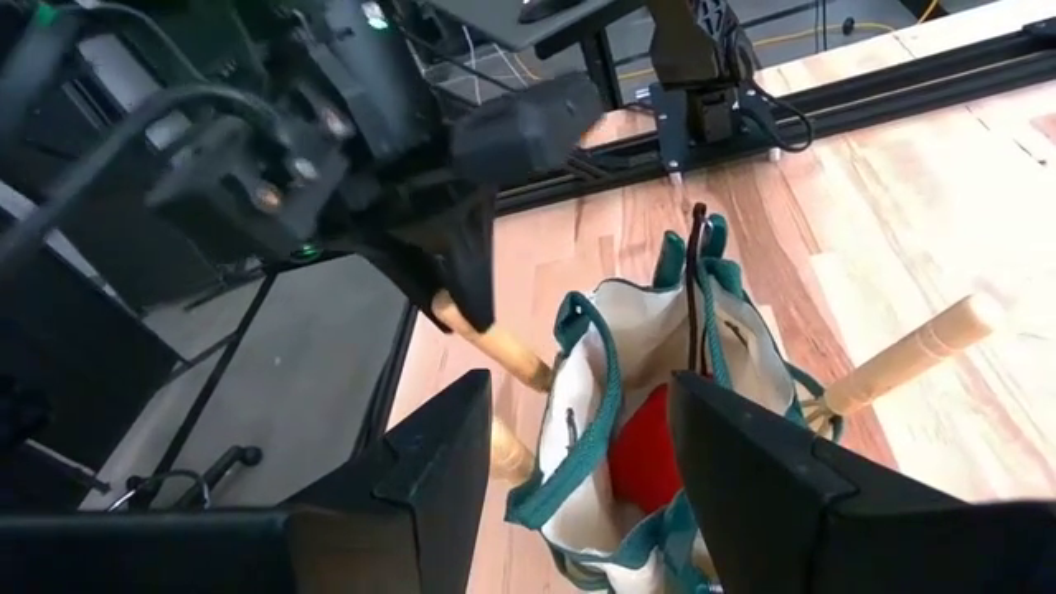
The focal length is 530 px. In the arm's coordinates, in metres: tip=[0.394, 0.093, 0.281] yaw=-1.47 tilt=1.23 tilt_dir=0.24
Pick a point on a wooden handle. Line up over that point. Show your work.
Wooden handle: at (969, 319)
Where the gripper would land: below the picture
Gap right in the picture: about 0.127 m
Gap up in the picture: about 0.081 m
Picture right, in the arm's axes = (cos(yaw), sin(yaw)) = (cos(-1.47), sin(-1.47)) = (0.101, -0.995)
Picture up, in the arm's axes = (-sin(yaw), cos(yaw)) = (0.995, 0.101)
Move = gap right * picture right + gap up * picture up = 0.127 * (0.101, -0.995) + 0.081 * (0.995, 0.101) = (0.093, -0.118) m
Goal = tip + move = (0.394, 0.093) + (0.093, -0.118) = (0.487, -0.025) m
Distance to move = sqrt(0.093^2 + (-0.118)^2) = 0.150 m
Lined up to begin with (within 0.02 m)? 0.150 >= 0.02, so no
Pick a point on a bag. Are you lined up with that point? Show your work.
Bag: at (624, 329)
Where the gripper would land: below the picture
Gap right in the picture: about -0.016 m
Gap up in the picture: about 0.172 m
Picture right, in the arm's axes = (cos(yaw), sin(yaw)) = (cos(-1.47), sin(-1.47)) = (0.101, -0.995)
Picture up, in the arm's axes = (-sin(yaw), cos(yaw)) = (0.995, 0.101)
Move = gap right * picture right + gap up * picture up = -0.016 * (0.101, -0.995) + 0.172 * (0.995, 0.101) = (0.170, 0.033) m
Goal = tip + move = (0.394, 0.093) + (0.170, 0.033) = (0.564, 0.126) m
Distance to move = sqrt(0.170^2 + 0.033^2) = 0.173 m
Lined up (within 0.02 m)? 0.173 >= 0.02, so no
